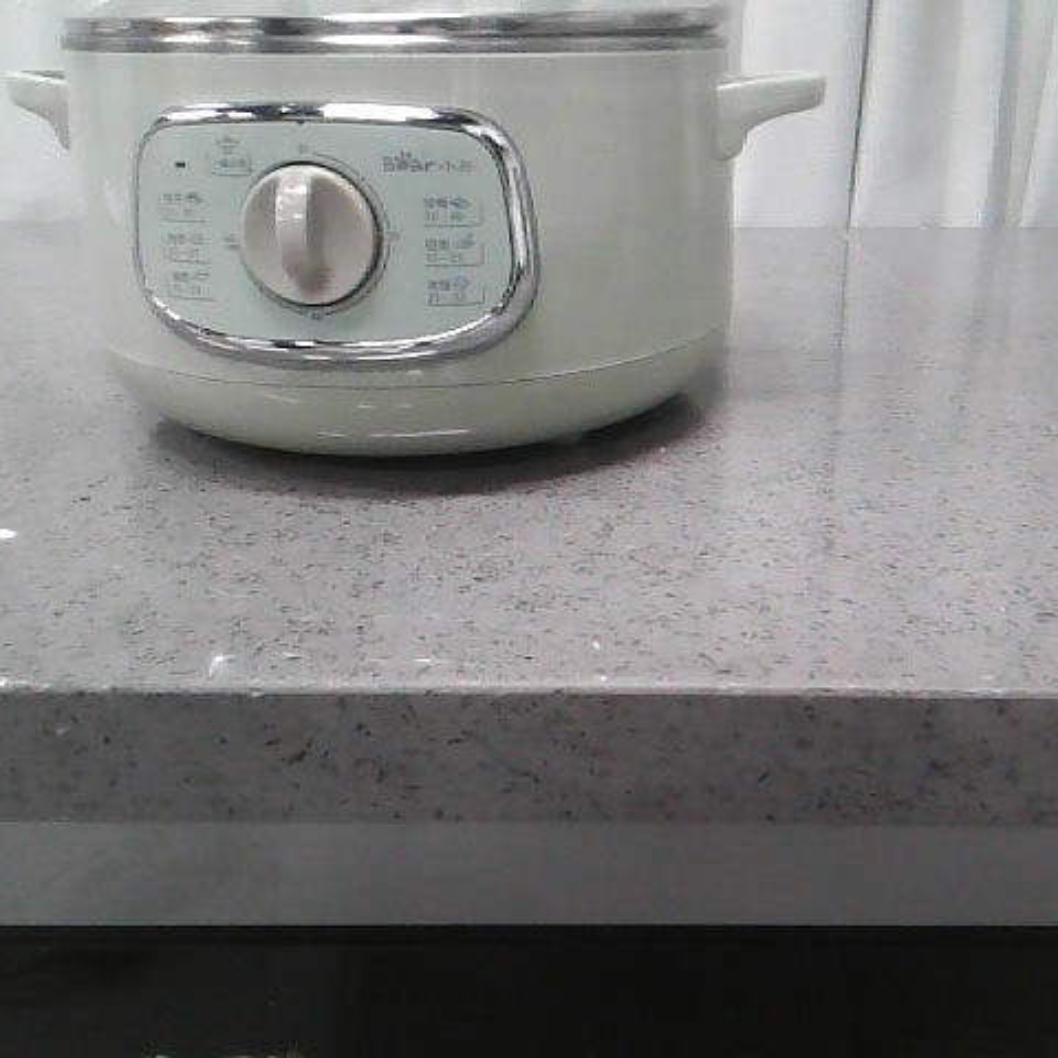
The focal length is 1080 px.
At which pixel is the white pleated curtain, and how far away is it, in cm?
(931, 113), 81.1 cm
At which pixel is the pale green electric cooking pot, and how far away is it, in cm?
(298, 252), 29.6 cm
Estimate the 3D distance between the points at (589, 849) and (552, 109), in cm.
21.1
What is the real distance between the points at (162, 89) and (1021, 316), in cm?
70.6
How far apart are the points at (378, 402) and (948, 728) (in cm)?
19.0
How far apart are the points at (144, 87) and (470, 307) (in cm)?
11.6
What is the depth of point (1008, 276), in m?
0.871
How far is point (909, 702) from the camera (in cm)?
25.2
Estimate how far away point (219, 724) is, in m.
0.256
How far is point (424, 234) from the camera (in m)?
0.309
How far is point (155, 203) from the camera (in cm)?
32.1
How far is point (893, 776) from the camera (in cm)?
26.0
